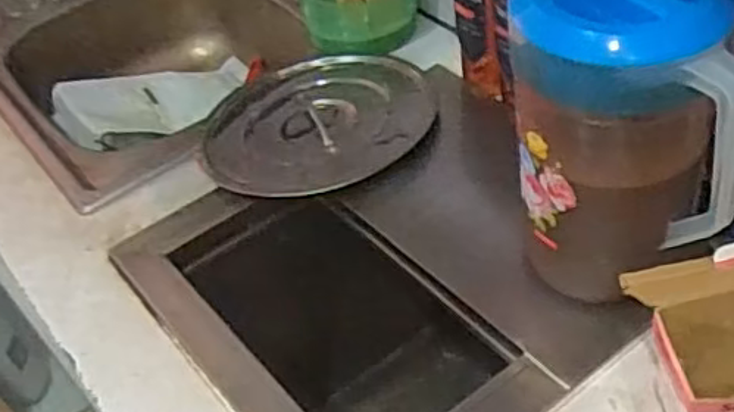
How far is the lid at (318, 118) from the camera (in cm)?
93.1
